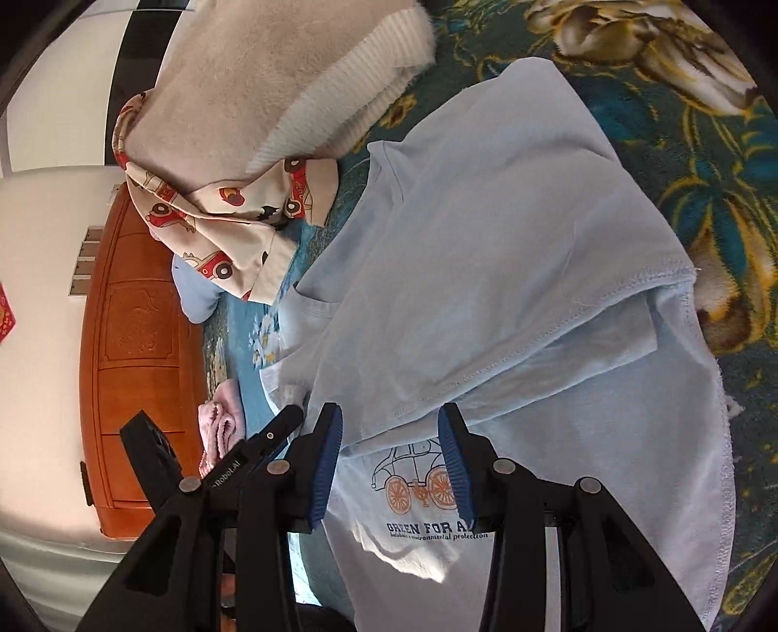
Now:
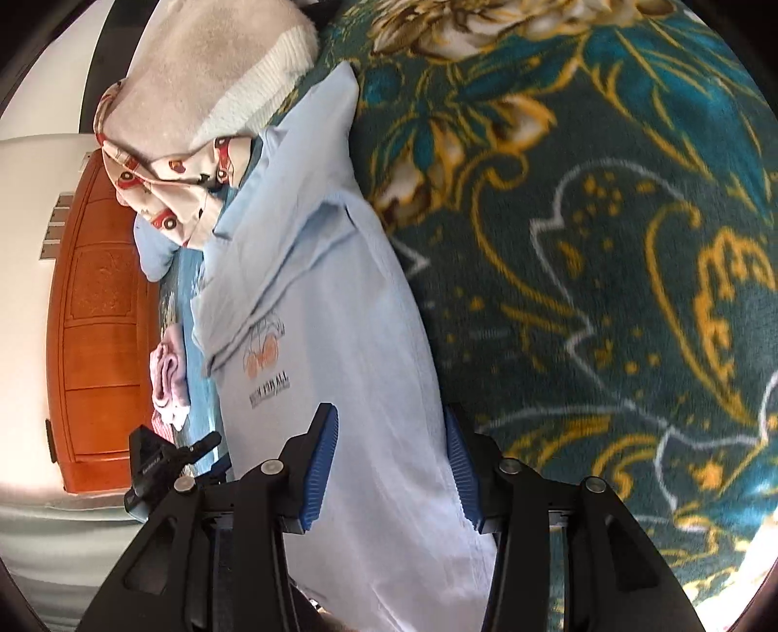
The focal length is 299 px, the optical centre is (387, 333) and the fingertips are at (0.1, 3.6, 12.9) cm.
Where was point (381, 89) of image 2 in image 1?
[617, 115]
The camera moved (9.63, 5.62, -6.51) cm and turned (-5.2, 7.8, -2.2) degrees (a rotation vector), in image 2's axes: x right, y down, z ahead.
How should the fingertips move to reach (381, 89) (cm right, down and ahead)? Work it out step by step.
In image 1: (617, 115)
Lens distortion: too large to triangulate
Depth ≈ 14.0 cm
Right of the camera ≈ -0.4 cm
Down from the camera ≈ -15.3 cm
Offset = (right, down, depth) - fingertips = (-0.4, -15.3, 14.0) - (0.1, 3.6, 12.9) = (-0.5, -18.9, 1.1) cm
If I closed now, would that point be between the fingertips? no
